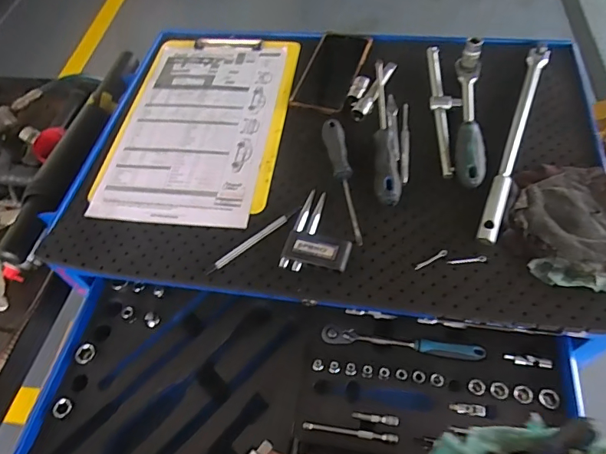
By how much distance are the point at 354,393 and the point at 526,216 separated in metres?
0.283

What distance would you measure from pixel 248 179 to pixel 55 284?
13.29 inches

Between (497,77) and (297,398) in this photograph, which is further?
(497,77)

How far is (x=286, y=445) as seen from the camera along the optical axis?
48.4 cm

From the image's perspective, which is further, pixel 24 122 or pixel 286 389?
pixel 24 122

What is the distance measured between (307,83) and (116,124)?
0.288m

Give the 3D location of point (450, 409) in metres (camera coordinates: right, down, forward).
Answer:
(0.163, 0.201, 0.500)

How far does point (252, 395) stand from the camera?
0.520m

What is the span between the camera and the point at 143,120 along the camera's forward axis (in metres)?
0.663

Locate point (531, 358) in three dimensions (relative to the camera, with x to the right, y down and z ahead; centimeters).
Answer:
(26.3, 15.1, 52.0)

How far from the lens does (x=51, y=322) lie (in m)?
0.668

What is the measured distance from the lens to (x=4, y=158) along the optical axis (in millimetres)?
787

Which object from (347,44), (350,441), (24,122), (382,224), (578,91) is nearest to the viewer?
(350,441)

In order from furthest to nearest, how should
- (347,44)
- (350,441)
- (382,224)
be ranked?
(347,44), (382,224), (350,441)

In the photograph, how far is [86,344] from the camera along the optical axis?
21.81 inches

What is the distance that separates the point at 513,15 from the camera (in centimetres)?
230.2

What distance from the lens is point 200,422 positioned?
50.7 centimetres

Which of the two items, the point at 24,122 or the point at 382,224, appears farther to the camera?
the point at 24,122

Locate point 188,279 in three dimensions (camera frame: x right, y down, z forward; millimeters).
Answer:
(-132, 61, 522)

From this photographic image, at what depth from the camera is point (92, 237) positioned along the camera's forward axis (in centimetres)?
56.3

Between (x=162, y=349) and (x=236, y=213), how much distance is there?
7.55 inches

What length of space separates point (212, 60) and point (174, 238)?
1.087ft

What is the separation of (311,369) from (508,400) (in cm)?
21.7
